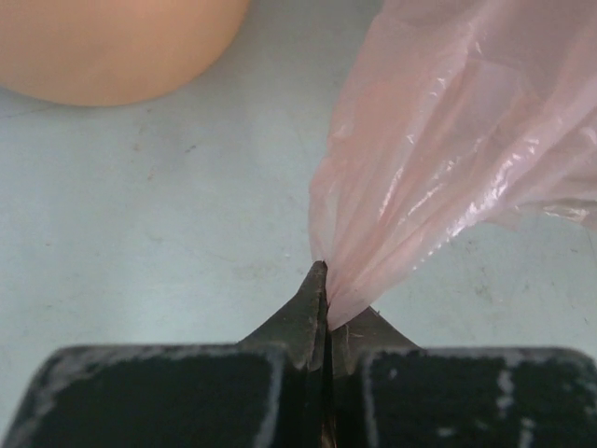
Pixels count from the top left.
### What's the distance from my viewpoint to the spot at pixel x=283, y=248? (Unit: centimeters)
27.9 centimeters

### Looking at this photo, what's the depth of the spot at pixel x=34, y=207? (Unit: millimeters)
261 millimeters

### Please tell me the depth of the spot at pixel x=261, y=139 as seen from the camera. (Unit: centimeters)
28.8 centimeters

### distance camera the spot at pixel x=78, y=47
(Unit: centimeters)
20.6 centimeters

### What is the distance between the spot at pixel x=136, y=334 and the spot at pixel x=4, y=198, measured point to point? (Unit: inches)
4.5 inches

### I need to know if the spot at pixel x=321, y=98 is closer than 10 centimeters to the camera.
No

